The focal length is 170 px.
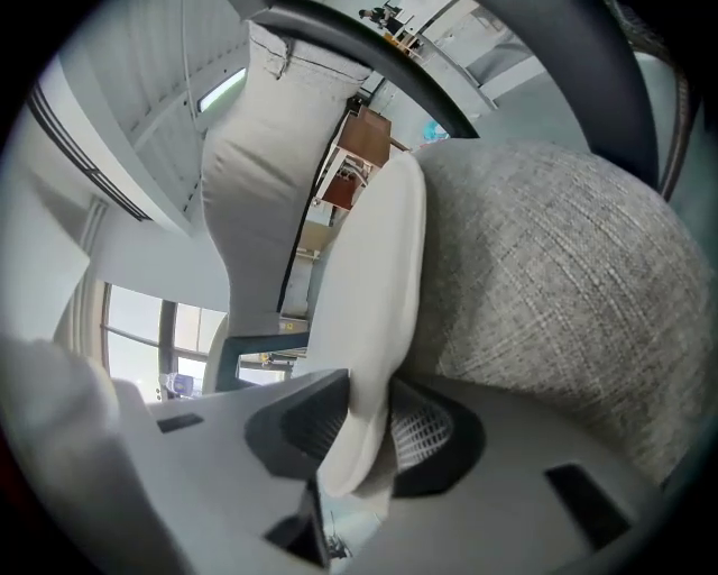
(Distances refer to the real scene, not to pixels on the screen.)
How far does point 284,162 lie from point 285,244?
0.164m

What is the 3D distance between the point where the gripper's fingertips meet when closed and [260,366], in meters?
3.558

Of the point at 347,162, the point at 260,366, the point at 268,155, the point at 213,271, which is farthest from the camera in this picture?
the point at 260,366

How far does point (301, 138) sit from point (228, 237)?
266 mm

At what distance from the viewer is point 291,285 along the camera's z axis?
2.898m

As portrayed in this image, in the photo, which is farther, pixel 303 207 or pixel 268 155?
pixel 303 207

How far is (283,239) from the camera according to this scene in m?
0.334

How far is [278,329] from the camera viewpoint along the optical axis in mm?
348

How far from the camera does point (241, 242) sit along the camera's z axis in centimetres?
31.8

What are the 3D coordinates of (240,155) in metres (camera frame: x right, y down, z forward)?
(-0.217, -0.229, 0.215)

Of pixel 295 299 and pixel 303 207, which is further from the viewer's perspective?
pixel 295 299

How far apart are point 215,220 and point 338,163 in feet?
3.789

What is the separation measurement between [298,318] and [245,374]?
1584 millimetres

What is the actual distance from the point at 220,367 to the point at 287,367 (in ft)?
10.815

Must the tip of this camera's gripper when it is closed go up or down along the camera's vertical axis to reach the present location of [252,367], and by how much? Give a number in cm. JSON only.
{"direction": "down", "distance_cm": 147.1}

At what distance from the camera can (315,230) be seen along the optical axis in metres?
3.278

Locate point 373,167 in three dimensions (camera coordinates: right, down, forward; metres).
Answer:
(0.070, -0.901, 1.142)

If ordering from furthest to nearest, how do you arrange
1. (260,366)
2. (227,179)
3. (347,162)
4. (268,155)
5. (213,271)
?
(260,366)
(213,271)
(347,162)
(227,179)
(268,155)

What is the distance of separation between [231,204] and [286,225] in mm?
133

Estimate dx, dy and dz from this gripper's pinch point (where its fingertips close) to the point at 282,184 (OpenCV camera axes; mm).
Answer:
(-141, -236, 156)

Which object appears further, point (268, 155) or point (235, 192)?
point (235, 192)

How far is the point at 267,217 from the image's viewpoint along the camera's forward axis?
0.305 m

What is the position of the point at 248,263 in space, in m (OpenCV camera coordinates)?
(-0.253, -0.050, 0.329)

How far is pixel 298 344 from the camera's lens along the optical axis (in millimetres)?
363

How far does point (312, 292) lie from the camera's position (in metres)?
2.778

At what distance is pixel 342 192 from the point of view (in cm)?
139.0
